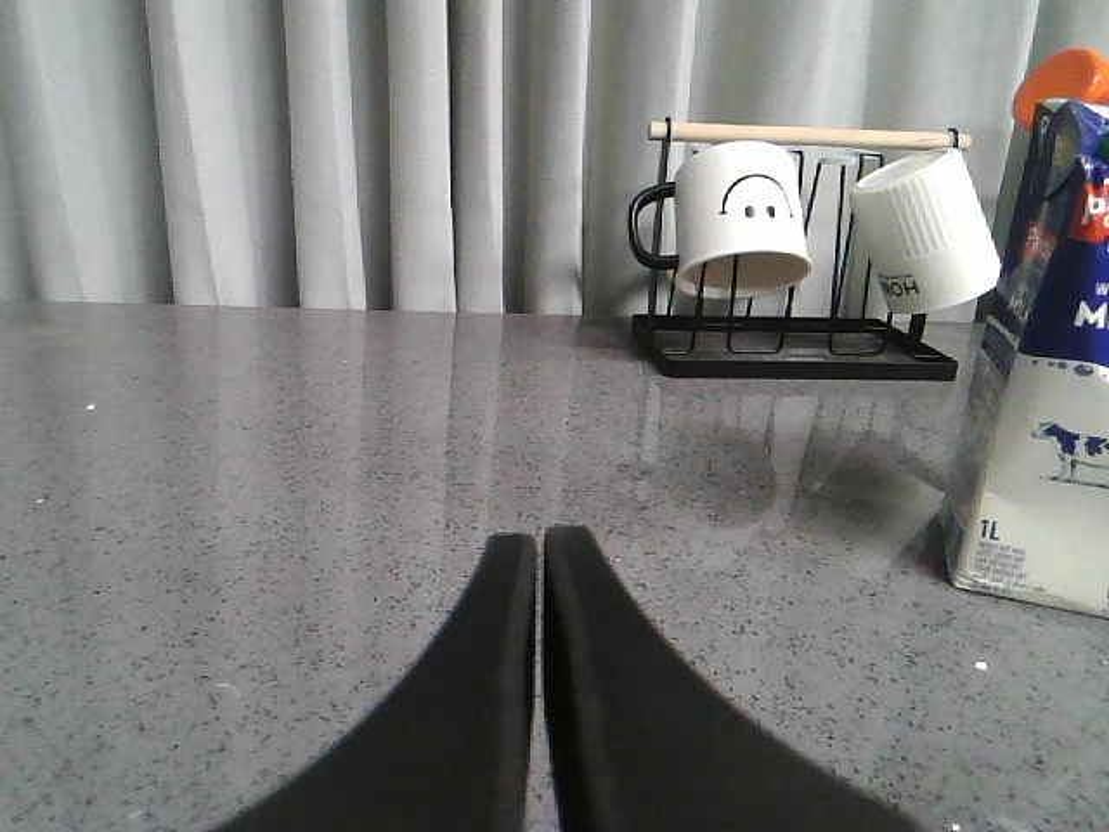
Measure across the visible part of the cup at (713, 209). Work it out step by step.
Real size ≈ 11.0 cm
Edges: (704, 151), (727, 297)
Size in the image = √((727 - 704)² + (297 - 151)²) = 148 px
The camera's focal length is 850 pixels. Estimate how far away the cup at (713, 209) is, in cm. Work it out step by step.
Depth = focal length × real size / size in the image = 850 × 11.0 / 148 = 63.2 cm
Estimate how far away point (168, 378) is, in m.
0.574
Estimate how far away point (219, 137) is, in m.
0.715
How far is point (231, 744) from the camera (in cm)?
26.7
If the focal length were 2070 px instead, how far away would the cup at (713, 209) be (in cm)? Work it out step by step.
Depth = focal length × real size / size in the image = 2070 × 11.0 / 148 = 153.9 cm
